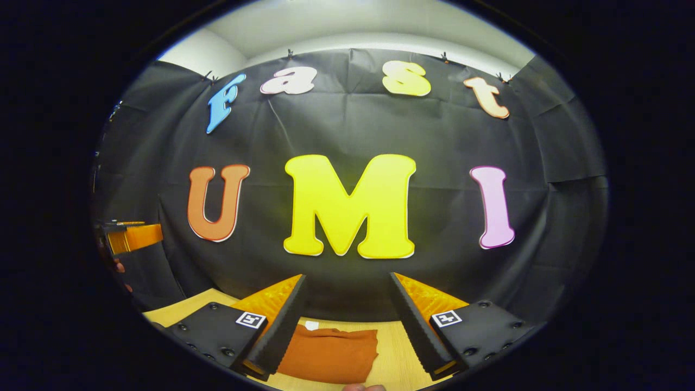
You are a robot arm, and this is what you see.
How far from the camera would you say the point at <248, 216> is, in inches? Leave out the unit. 18.0
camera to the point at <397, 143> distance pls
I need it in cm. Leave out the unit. 46.7
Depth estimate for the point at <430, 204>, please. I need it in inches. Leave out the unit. 16.9
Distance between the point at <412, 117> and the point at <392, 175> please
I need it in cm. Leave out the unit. 25.6
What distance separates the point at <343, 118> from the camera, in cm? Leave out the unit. 49.3
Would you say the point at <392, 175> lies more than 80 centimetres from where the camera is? No.
